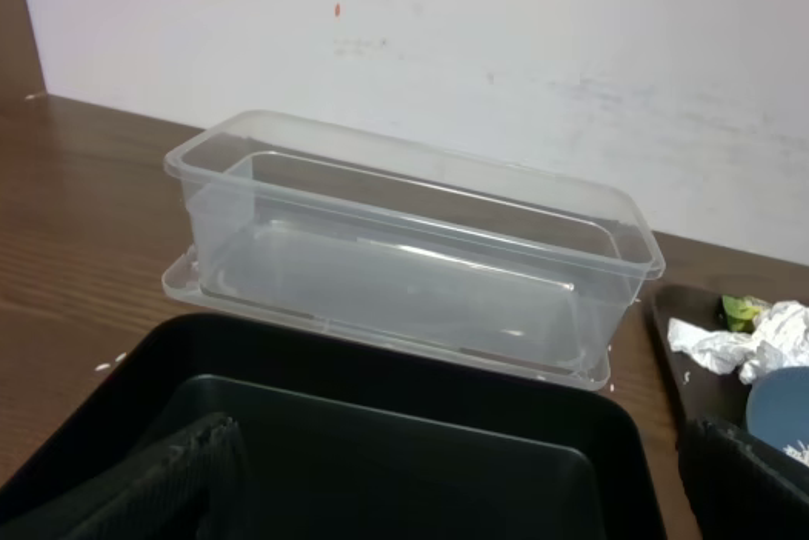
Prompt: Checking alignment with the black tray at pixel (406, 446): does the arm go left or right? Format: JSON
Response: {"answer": "left"}

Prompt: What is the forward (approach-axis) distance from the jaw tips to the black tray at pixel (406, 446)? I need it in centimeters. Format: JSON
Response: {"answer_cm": 13.6}

